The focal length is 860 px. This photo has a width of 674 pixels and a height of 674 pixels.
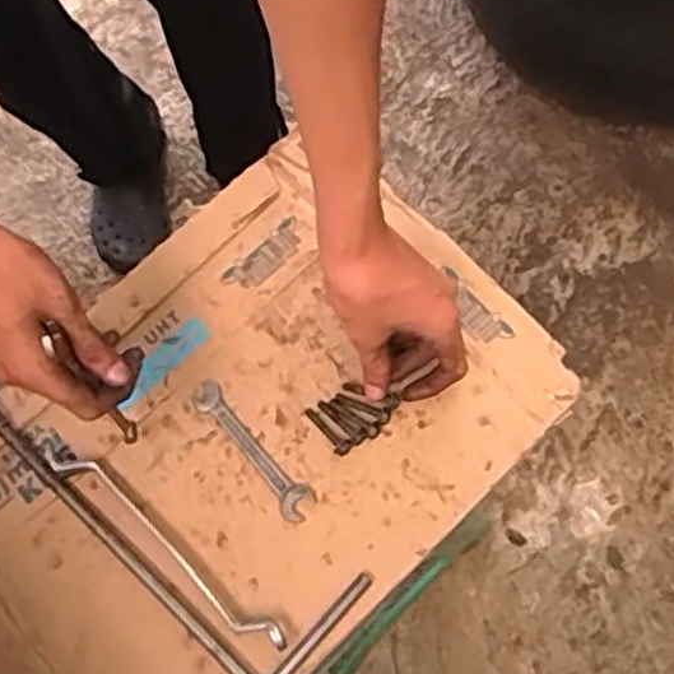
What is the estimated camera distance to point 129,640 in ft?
1.87

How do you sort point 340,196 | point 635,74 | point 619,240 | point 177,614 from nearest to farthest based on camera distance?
point 340,196
point 177,614
point 635,74
point 619,240

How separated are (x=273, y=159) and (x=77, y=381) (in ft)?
0.77

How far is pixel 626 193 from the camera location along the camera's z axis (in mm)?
1084

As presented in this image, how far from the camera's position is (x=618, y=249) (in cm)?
107.8

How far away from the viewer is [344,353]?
605 mm

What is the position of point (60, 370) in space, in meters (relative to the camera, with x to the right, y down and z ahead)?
(-0.157, 0.019, 0.496)

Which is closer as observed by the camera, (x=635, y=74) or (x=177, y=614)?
(x=177, y=614)

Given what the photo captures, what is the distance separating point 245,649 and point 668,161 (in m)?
0.83

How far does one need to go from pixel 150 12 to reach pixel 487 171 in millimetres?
535

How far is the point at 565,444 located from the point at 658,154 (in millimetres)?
393

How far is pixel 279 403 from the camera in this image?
601 mm

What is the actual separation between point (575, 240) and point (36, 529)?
746 mm

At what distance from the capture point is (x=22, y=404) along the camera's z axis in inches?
24.32

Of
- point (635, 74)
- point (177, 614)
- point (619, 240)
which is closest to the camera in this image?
point (177, 614)

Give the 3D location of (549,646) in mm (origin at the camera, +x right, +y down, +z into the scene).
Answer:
(242, 352, 964)

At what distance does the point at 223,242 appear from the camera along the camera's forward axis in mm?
631

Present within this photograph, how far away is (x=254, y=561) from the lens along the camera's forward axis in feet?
1.89

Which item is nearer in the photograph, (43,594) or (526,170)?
(43,594)

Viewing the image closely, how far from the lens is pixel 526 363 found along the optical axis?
23.26 inches

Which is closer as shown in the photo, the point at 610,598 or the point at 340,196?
the point at 340,196

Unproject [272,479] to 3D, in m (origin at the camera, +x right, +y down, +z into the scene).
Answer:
(-0.044, 0.097, 0.587)

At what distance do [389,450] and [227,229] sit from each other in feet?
0.66
